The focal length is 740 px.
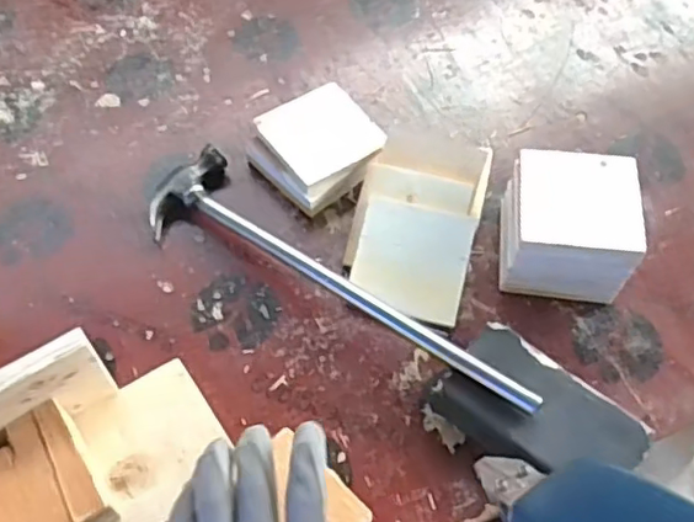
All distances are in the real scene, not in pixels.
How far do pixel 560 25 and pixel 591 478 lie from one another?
0.553 m

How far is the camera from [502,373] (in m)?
0.527

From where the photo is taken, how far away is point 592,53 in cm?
73.5

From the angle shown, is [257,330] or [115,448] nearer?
[115,448]

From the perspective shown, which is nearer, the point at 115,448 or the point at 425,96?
the point at 115,448

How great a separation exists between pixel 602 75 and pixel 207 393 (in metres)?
0.482

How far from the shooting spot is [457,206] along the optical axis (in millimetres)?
605

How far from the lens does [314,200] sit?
24.29 inches

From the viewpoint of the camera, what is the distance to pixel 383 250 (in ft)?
1.946

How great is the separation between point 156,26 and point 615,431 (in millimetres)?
580

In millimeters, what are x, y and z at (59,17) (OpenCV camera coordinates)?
(-298, -252, 763)

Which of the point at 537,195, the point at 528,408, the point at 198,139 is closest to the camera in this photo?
the point at 528,408

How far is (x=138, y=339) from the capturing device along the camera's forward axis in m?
0.573

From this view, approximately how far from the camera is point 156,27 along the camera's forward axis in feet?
2.481

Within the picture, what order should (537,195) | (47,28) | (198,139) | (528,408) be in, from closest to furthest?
(528,408)
(537,195)
(198,139)
(47,28)

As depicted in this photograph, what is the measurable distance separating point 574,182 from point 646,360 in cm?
14.8

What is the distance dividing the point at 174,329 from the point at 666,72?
528 millimetres

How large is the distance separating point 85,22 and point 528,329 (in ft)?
1.775

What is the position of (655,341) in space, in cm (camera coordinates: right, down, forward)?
(24.0, 6.3, 57.5)

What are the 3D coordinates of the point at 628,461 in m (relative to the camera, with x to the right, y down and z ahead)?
(0.188, 0.133, 0.492)

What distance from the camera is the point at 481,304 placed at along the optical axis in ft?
1.935

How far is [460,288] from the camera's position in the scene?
58.2 cm

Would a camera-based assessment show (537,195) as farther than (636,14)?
No
